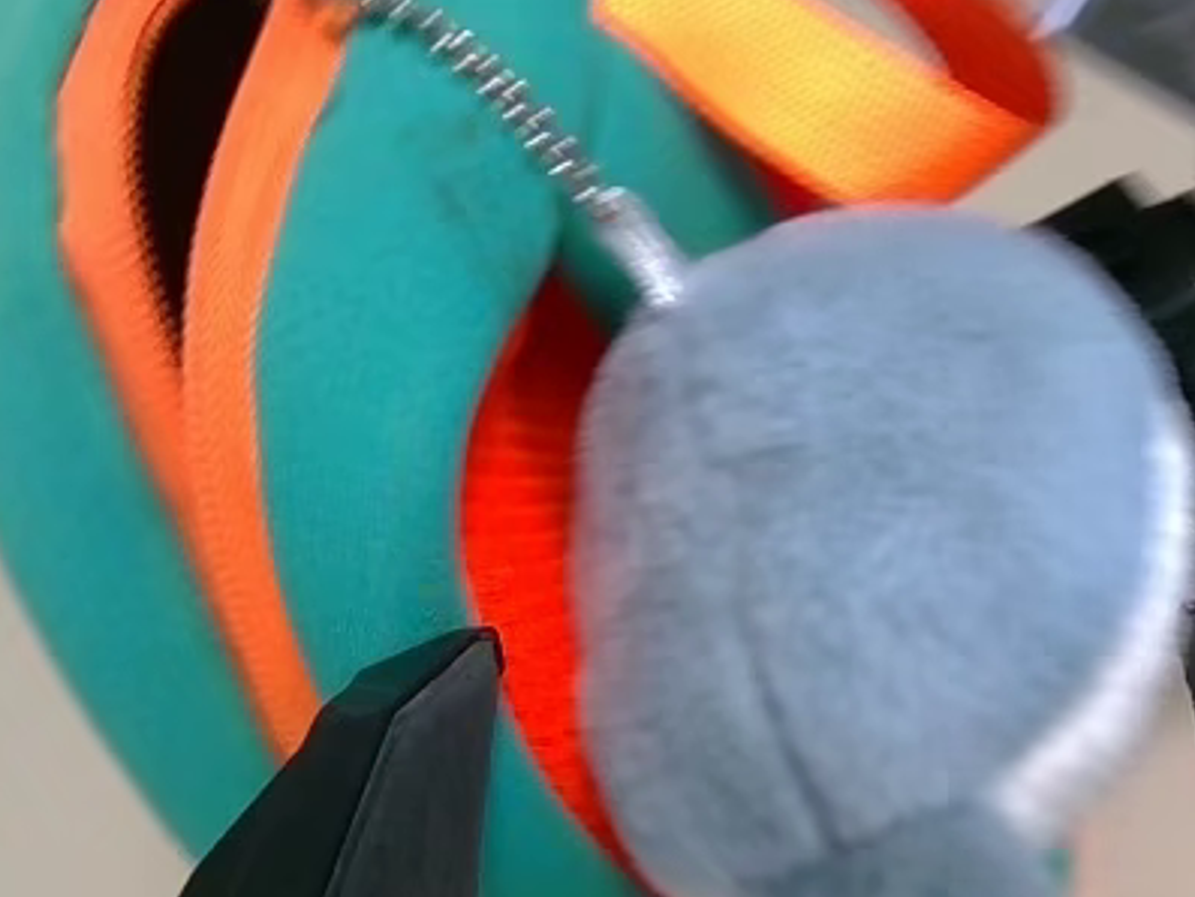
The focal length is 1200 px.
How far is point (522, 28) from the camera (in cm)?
12.9
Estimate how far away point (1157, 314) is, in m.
0.196
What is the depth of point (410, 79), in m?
0.120
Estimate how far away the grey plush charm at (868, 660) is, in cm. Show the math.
True span ≈ 5.9 cm
Endpoints: (585, 660), (1169, 660)
Span in pixels = 1169 - 585 = 584 px
Depth = focal length × true span / span in pixels = 1200 × 5.9 / 584 = 12.1 cm
